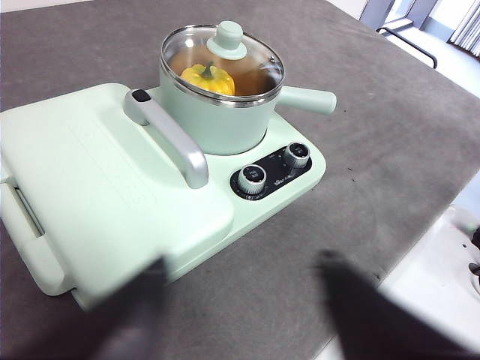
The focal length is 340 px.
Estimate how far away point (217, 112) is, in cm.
38.7
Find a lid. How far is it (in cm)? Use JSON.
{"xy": [222, 54], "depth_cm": 39.7}
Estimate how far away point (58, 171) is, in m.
0.341
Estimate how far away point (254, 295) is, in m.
0.392
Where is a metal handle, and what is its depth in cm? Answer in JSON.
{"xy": [169, 139], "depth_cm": 35.0}
